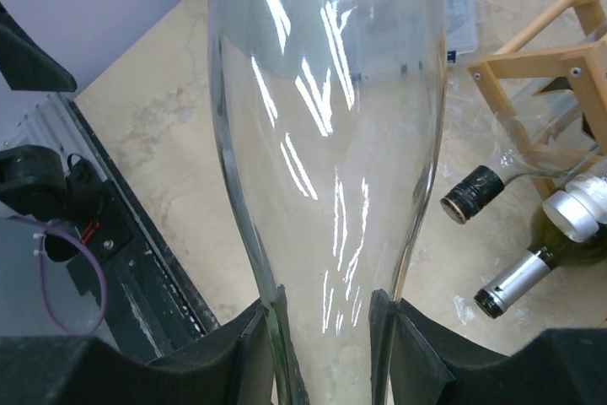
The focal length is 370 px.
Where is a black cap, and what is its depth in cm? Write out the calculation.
Position in the image: (481, 186)
Edges: (448, 214), (496, 174)
Span in pixels = √((496 − 448)² + (214 − 174)²) = 62 px
Actual span ≈ 5.0 cm
Depth = focal length × actual span / span in pixels = 370 × 5.0 / 62 = 29.8 cm
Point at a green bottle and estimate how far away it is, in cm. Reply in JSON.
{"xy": [553, 252], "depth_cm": 33.1}
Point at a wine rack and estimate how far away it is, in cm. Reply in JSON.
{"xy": [580, 62], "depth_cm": 23.1}
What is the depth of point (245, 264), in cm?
50.8
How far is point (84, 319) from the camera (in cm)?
53.7
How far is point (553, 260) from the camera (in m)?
0.331
